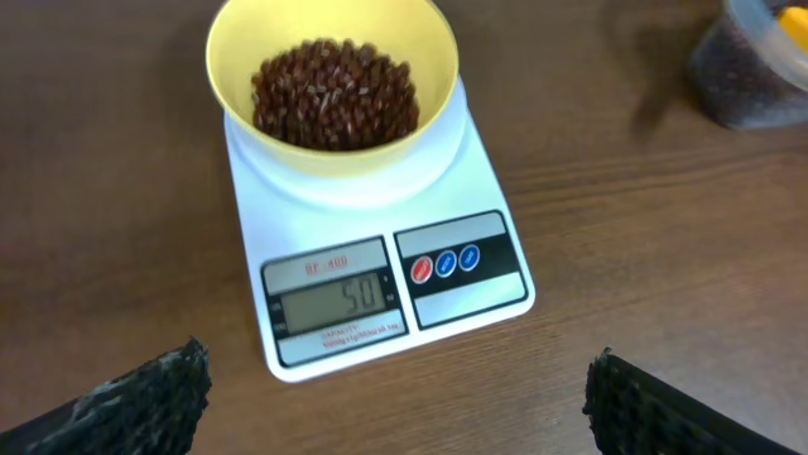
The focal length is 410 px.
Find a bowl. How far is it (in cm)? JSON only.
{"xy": [259, 27], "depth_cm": 21.8}
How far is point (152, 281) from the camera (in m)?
0.227
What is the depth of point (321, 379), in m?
0.220
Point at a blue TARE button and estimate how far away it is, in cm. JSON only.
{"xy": [470, 254], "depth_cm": 23.7}
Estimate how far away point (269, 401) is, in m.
0.213
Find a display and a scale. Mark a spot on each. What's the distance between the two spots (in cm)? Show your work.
Display: at (346, 298), depth ≈ 22.0 cm
Scale: at (388, 264), depth ≈ 22.8 cm
Offset across the image ≈ 2.8 cm
Depth offset = 22.8 − 22.0 = 0.8 cm
Total distance = √(offset across the image² + depth offset²) = √(2.8² + 0.8²) = 2.9 cm
